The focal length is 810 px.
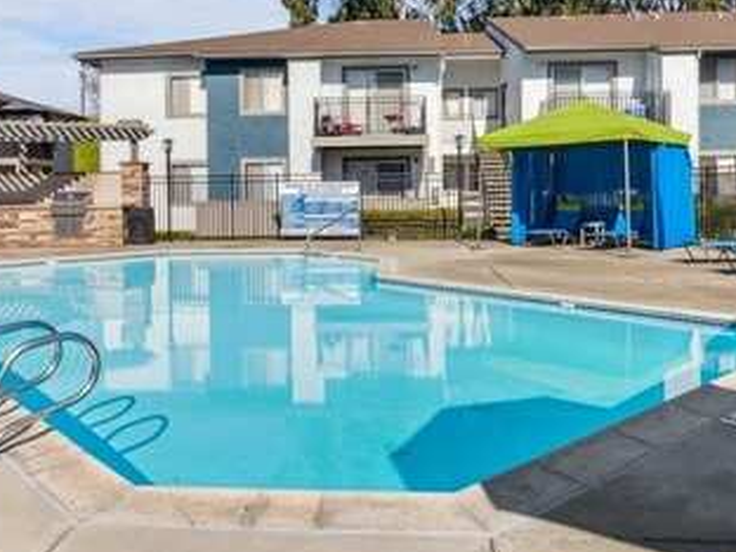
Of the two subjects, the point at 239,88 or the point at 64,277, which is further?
the point at 239,88

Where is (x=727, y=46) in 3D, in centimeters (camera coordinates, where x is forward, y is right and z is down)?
(2426, 1088, -698)

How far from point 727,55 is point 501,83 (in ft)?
23.3

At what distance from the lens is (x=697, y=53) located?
2441 cm

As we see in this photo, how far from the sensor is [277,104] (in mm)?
25317

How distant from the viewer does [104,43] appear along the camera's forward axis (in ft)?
87.1

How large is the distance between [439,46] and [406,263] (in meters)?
12.8

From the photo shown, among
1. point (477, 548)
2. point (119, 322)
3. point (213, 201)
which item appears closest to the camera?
point (477, 548)

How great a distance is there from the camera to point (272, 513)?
3562 millimetres

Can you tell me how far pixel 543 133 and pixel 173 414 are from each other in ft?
35.7

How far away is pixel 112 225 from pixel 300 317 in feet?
33.7

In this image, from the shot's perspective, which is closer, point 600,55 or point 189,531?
point 189,531

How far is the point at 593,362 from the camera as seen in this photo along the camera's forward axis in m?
8.14

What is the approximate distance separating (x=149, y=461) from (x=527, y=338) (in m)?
4.90

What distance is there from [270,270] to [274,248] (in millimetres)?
2367

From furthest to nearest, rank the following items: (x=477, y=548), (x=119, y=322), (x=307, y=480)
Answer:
(x=119, y=322), (x=307, y=480), (x=477, y=548)

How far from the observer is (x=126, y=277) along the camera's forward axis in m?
15.1

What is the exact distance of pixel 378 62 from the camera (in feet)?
82.5

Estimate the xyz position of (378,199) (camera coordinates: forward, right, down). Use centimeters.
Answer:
(2546, 33, -244)

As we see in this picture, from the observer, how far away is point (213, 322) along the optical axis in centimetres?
1074

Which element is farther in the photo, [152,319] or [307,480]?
[152,319]

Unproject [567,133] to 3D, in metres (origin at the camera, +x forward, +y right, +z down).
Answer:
(15.27, 3.77, -2.72)

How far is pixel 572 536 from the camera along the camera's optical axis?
329 centimetres
